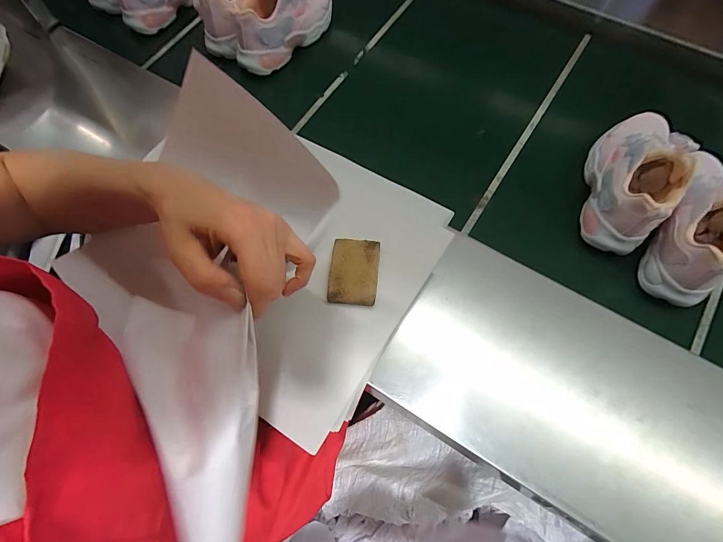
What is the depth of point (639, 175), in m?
0.41
